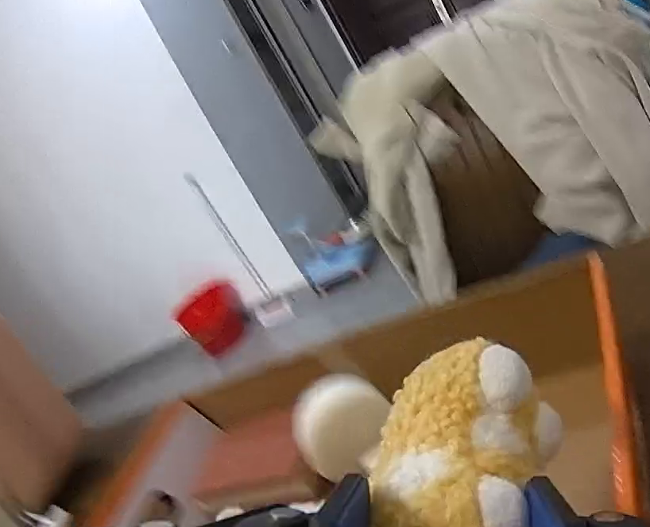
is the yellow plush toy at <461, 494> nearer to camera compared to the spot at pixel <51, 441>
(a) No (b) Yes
b
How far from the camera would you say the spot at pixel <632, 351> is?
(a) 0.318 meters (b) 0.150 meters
a
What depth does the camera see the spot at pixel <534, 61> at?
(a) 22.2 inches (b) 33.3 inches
b
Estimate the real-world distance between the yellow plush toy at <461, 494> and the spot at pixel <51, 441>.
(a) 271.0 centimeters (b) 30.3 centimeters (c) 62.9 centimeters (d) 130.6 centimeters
c
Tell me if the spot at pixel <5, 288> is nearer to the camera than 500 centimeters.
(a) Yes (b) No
a
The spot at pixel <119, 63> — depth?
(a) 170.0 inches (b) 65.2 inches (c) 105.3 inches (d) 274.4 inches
c
